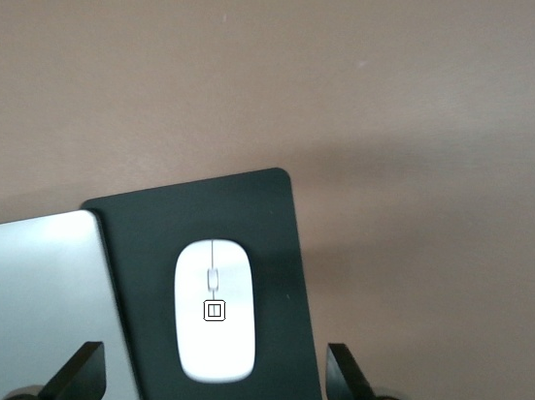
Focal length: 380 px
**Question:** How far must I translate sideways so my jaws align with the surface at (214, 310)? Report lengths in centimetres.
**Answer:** Just about 0.8cm left.

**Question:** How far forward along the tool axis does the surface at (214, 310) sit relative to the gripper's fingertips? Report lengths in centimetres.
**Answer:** Estimated 11.4cm.

